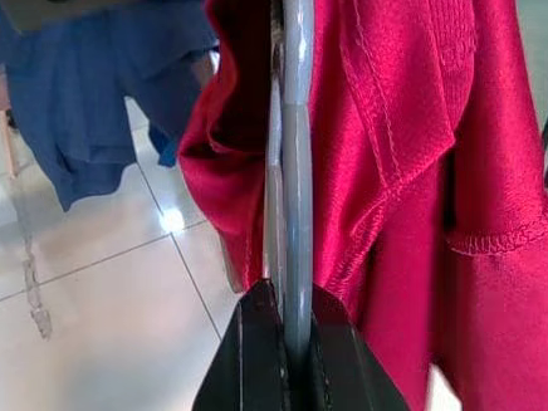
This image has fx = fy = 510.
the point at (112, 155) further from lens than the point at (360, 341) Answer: Yes.
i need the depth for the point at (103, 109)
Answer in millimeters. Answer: 696 mm.
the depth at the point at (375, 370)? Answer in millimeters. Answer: 76 mm.
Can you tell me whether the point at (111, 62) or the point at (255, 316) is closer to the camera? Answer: The point at (255, 316).
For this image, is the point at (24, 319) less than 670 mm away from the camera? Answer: No.
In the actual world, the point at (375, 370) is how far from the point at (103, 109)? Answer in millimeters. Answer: 689 mm.
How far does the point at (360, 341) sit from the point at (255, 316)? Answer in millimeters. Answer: 17 mm.
